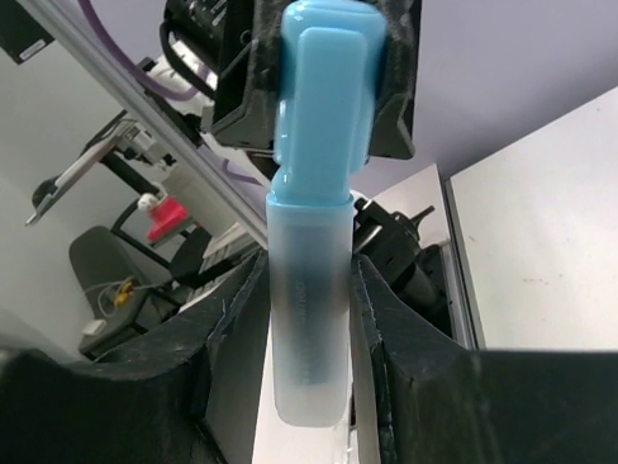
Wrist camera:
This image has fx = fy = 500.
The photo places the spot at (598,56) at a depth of 64.8 cm.
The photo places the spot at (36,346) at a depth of 265.5 cm.
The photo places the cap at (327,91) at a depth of 11.9 cm.
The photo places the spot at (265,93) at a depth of 11.9 cm.
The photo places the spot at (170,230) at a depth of 149.4 cm.
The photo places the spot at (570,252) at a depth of 49.0 cm.
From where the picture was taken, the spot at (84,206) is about 271.5 cm away.
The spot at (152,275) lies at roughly 285.8 cm from the camera.
